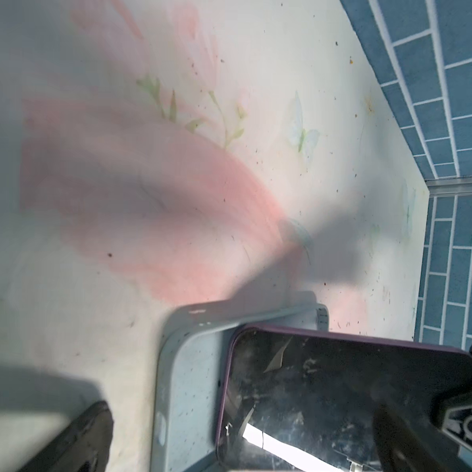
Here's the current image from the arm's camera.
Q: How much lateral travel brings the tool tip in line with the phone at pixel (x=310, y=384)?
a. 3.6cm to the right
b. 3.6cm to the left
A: a
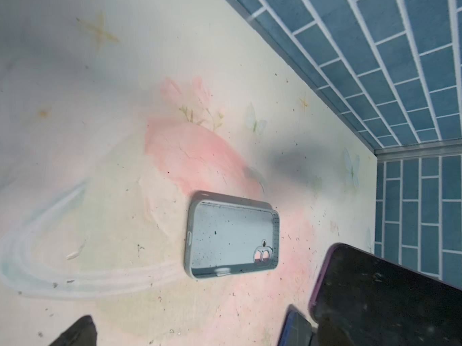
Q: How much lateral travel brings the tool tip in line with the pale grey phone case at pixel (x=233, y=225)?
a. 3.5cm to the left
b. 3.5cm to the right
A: b
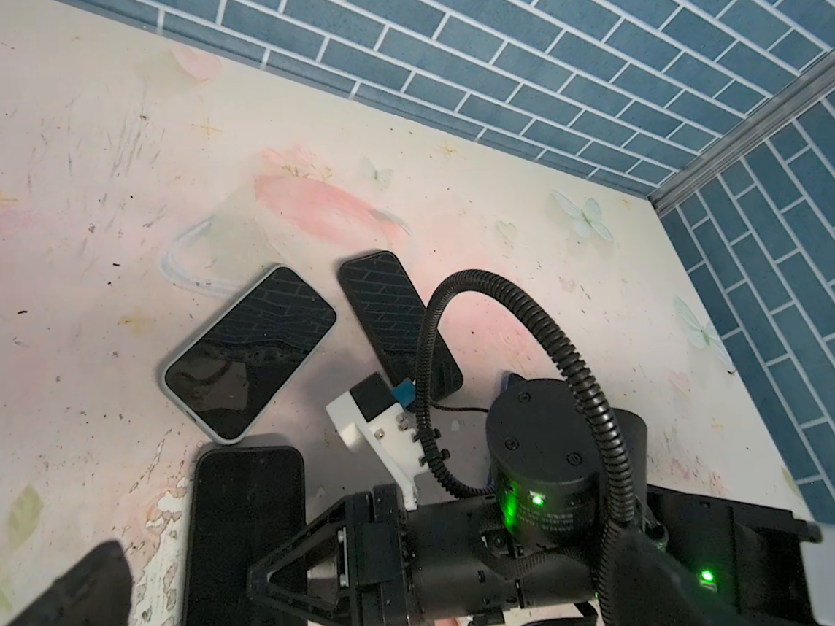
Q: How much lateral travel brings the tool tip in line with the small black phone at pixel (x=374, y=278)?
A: 1.1cm to the right
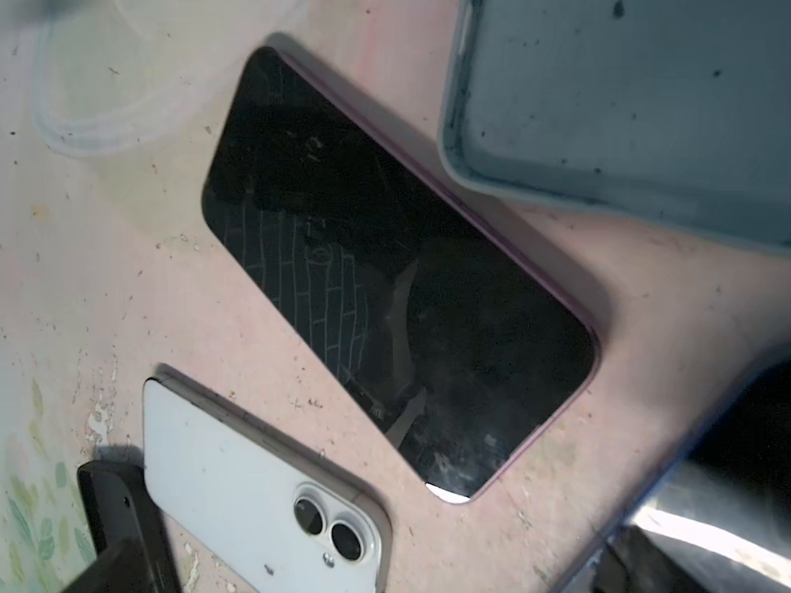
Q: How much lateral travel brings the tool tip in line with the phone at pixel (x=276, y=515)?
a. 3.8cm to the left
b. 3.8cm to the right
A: a
